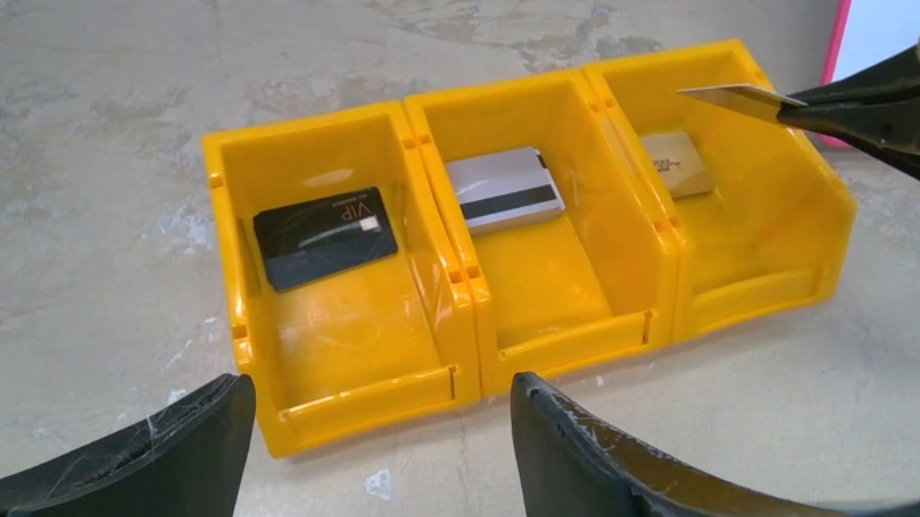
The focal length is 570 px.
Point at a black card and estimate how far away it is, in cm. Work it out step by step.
Pixel: (321, 236)
Opposite edges: (263, 254), (386, 213)
Size in the image = sqrt((386 - 263)^2 + (254 - 213)^2) = 130 px
Actual size: about 8.7 cm
Distance from the camera = focal length * actual size / size in the image = 570 * 8.7 / 130 = 38.1 cm
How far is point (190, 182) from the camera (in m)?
0.402
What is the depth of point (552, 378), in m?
0.357
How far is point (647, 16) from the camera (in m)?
0.498
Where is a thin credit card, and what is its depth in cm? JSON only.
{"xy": [747, 98], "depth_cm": 29.5}
